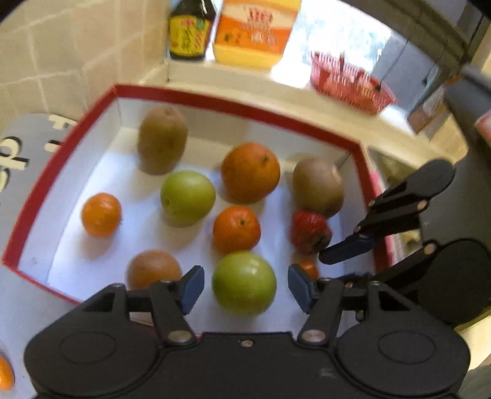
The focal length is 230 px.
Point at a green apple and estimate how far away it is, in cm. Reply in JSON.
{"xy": [243, 282], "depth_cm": 13.5}
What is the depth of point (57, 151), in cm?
14.1
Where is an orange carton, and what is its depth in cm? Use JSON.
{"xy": [254, 31], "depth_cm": 31.9}
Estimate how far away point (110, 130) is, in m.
0.23
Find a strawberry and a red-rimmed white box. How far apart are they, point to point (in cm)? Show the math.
Strawberry: at (310, 231), depth ≈ 20.0 cm
Red-rimmed white box: at (214, 102), depth ≈ 22.2 cm
Difference across the image ≈ 16.3 cm
Depth difference = 22.2 - 20.0 = 2.2 cm
Straight-line distance = √(difference across the image² + depth difference²) = √(16.3² + 2.2²) = 16.4 cm
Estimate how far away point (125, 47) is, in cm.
21.3
